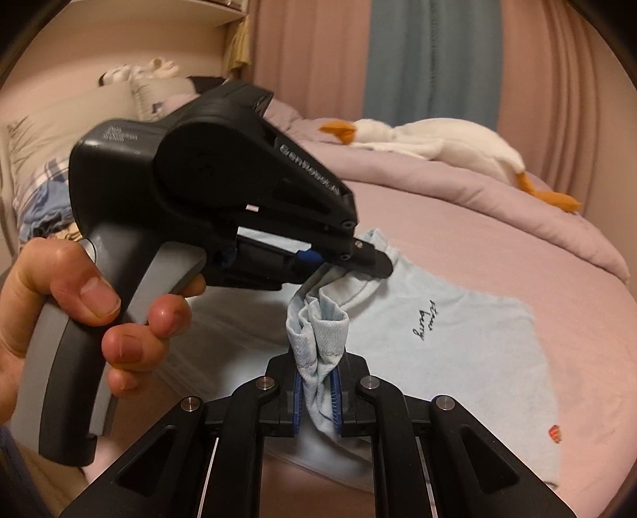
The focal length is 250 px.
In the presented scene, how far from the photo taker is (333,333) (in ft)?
0.340

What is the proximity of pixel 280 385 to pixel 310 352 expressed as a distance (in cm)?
2.1

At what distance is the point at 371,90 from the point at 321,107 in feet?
0.915

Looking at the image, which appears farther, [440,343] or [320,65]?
[320,65]

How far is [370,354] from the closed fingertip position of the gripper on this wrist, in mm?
44

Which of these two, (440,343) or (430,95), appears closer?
(440,343)

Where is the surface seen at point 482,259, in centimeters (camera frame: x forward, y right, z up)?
(27.4, 22.0, 1.8)

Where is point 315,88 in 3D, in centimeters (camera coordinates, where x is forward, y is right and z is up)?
(101.6, -1.3, 96.0)

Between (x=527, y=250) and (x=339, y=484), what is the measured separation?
443mm

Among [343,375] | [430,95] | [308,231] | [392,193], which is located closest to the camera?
[343,375]

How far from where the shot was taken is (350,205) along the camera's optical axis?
0.354ft

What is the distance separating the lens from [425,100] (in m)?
0.867

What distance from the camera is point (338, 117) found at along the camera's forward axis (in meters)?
1.079

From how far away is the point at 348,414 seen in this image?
7.1 cm

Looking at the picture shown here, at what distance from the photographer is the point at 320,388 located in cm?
9.8

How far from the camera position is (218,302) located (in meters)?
0.190

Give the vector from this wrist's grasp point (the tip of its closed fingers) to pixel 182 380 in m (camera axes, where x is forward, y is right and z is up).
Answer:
(0.009, -0.094, -0.037)

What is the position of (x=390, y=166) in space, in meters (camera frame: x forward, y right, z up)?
(0.484, 0.159, 0.233)

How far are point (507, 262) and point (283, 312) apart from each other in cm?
31.2

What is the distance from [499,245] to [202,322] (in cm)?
41.9

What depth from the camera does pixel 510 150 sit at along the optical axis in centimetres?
47.1

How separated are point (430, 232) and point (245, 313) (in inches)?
10.98

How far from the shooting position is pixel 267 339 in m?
0.167

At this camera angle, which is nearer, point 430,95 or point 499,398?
point 499,398

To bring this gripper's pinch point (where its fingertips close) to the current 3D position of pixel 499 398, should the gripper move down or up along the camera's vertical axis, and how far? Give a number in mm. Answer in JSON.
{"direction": "down", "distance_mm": 52}

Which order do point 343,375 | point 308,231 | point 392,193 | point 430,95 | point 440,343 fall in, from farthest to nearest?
point 430,95
point 392,193
point 440,343
point 308,231
point 343,375

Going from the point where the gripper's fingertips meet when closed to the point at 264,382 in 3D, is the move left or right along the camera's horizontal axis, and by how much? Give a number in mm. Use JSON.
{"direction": "left", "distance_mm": 20}
